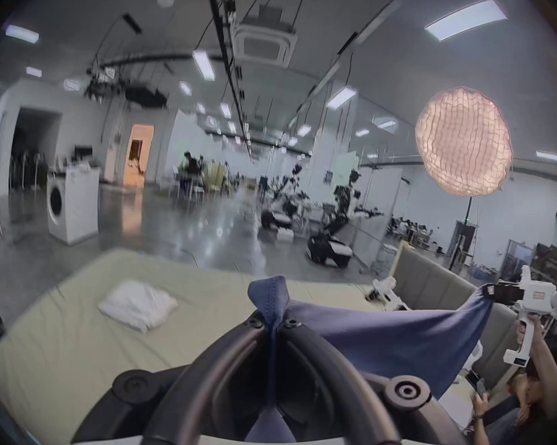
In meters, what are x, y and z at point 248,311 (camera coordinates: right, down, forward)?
(-0.133, 0.391, 0.772)

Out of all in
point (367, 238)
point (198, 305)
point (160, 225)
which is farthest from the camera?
point (367, 238)

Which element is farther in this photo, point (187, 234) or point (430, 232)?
point (430, 232)

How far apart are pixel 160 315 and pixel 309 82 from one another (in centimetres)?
755.4

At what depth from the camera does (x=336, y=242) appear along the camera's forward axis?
307.1 cm

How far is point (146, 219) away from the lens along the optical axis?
2.965 m

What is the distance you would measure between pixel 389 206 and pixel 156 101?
7.499 m

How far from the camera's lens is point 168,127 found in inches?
221.21

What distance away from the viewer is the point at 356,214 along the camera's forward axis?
2728 mm

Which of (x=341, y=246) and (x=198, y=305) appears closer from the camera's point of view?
(x=198, y=305)

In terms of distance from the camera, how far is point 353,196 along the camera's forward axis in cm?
265.0

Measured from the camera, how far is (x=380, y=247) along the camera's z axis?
2867 mm

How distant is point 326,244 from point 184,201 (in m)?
4.206

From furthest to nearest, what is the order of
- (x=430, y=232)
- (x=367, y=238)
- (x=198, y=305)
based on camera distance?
(x=430, y=232) → (x=367, y=238) → (x=198, y=305)

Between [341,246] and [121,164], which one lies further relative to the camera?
[121,164]

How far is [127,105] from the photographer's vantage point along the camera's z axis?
15.396 ft

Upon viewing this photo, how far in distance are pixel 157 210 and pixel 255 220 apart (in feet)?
7.796

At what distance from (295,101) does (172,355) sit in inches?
340.79

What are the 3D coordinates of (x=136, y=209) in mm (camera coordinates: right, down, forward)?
(-3000, -304, 3338)

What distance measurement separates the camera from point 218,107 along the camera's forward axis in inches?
247.24

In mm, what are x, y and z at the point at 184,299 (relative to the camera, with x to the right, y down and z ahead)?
(-412, 335, 730)

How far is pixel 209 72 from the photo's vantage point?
348.9cm

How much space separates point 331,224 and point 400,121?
6.747m
